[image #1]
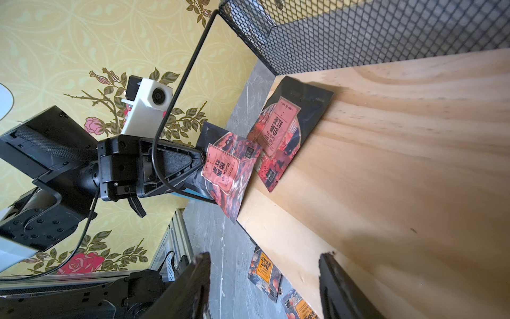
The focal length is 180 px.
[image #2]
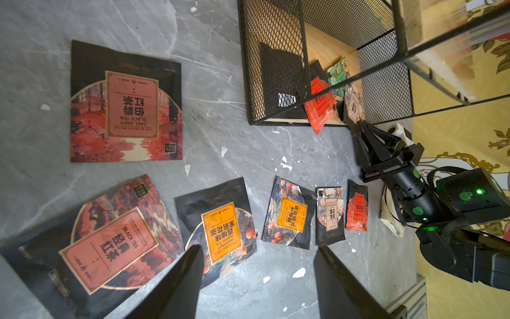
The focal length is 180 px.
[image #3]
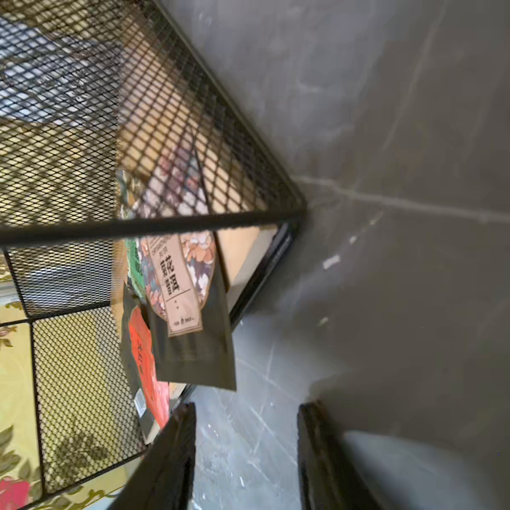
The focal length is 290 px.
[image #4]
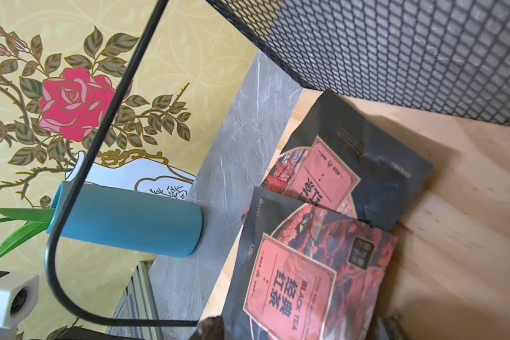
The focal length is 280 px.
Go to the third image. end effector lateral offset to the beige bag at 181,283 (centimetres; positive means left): 2.5
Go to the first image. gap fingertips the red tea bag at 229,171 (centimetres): 9.6
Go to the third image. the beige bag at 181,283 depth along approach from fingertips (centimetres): 3.9
